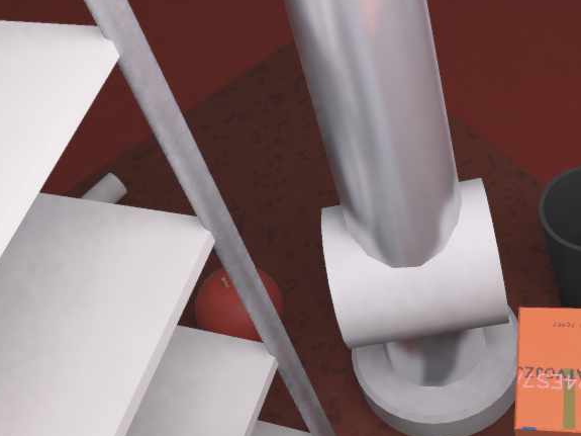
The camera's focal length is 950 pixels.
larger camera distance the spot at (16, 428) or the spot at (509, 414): spot at (509, 414)
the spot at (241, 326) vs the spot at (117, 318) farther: spot at (241, 326)
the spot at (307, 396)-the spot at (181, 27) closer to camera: spot at (307, 396)
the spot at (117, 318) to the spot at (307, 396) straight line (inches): 7.8
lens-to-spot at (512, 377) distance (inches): 25.6
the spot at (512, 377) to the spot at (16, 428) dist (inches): 13.8
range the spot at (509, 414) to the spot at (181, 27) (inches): 59.5
